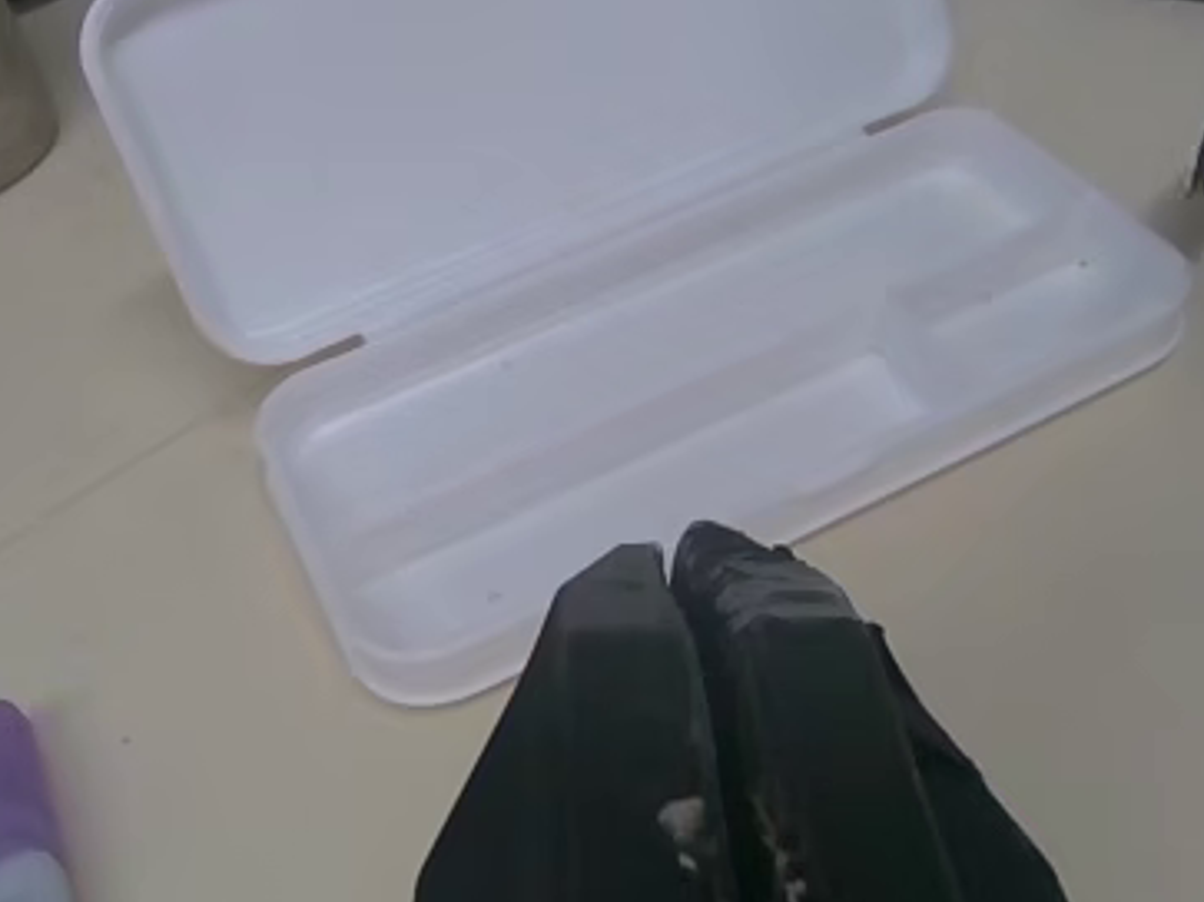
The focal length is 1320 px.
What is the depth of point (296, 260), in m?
0.300
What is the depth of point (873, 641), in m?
0.075
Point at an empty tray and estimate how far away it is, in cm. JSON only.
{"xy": [734, 416], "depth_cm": 30.1}
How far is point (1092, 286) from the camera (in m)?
0.309
